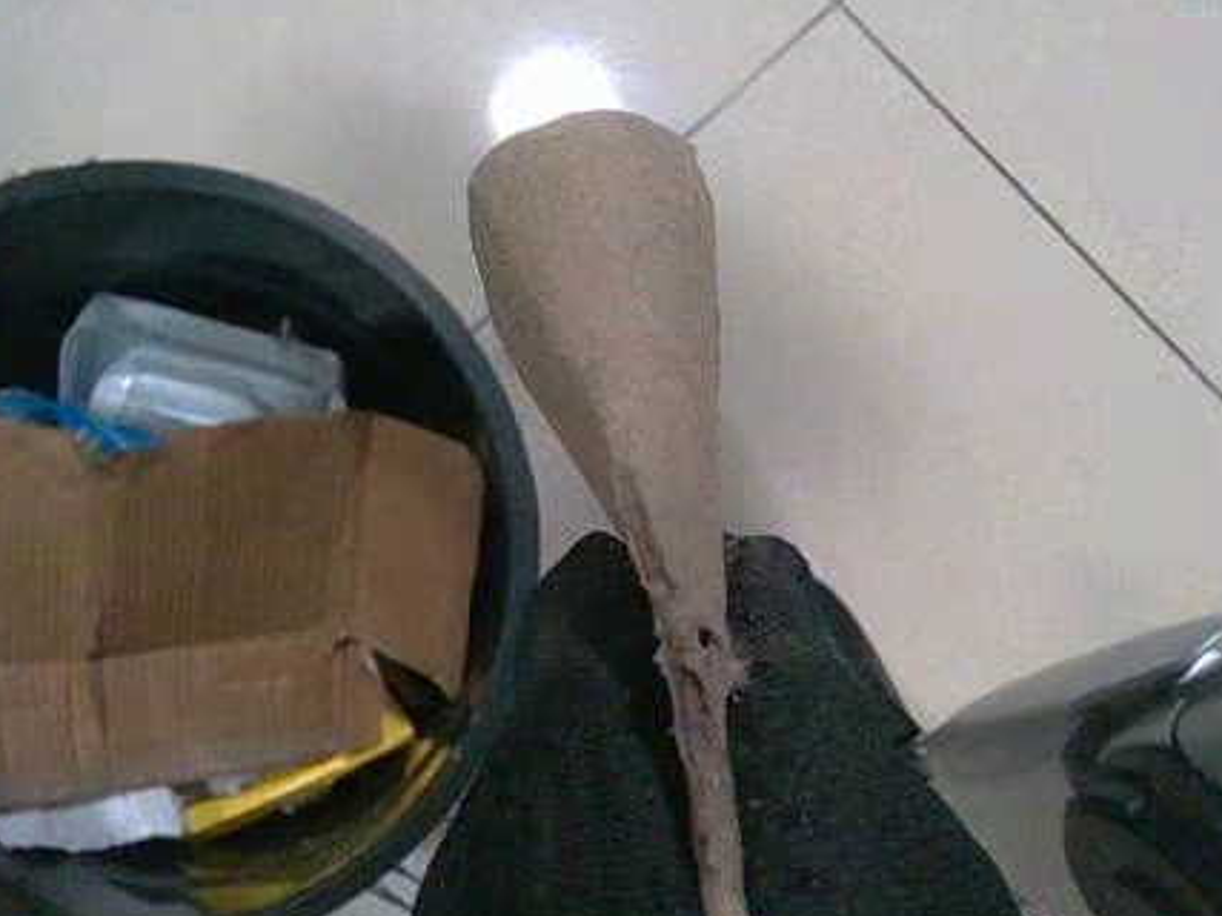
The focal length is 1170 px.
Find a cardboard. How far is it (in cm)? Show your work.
Location: (170, 614)
Edge pixels: (153, 782), (165, 447)
Span in pixels = sqrt((165 - 153)^2 + (782 - 447)^2) = 335 px
Physical span ≈ 11.6 cm
Depth = focal length * physical span / span in pixels = 1170 * 11.6 / 335 = 40.5 cm
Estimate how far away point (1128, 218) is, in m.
0.658
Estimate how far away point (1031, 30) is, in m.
0.669
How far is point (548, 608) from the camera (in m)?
0.084
